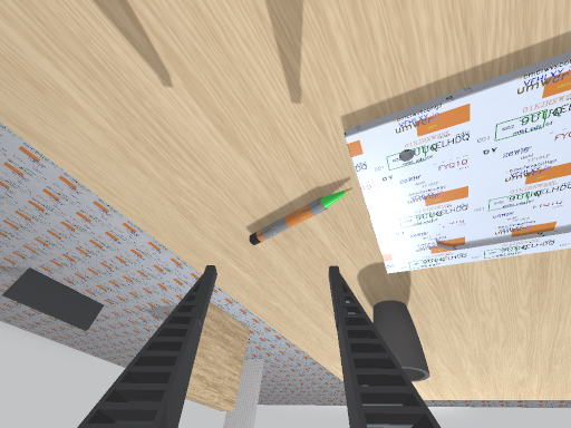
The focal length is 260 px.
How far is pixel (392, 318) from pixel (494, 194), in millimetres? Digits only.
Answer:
165
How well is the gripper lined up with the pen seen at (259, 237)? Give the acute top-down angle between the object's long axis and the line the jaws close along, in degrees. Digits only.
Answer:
40
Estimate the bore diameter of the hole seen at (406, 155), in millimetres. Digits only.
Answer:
9
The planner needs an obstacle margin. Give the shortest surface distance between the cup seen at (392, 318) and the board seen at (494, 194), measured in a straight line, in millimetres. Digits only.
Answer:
65
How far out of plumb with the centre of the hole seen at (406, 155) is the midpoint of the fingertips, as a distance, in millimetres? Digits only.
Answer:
87
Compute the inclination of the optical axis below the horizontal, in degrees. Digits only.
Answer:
46
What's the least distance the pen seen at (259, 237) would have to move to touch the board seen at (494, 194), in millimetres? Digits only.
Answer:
5
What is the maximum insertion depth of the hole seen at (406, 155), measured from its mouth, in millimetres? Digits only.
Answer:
7
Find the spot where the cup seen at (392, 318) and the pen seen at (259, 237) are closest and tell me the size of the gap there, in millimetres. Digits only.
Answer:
158
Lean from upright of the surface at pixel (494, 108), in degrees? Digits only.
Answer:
90
